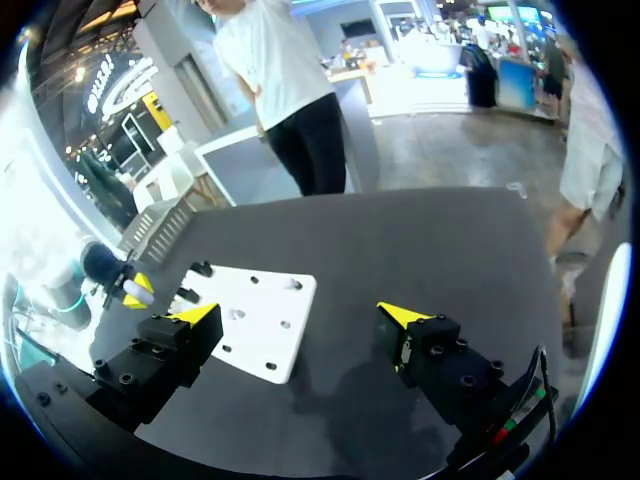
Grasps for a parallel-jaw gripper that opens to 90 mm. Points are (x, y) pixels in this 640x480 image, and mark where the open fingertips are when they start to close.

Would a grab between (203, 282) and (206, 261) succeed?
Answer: Yes

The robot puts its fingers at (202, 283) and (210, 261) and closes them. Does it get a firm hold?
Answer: Yes

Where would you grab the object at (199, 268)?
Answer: [[192, 273], [219, 270]]

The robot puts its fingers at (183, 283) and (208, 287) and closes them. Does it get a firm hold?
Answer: No

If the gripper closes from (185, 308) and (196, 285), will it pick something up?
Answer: Yes

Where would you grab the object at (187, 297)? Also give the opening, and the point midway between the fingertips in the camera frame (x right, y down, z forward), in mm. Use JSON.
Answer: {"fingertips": [[186, 306], [195, 286]], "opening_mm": 45, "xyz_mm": [-228, 123, 357]}

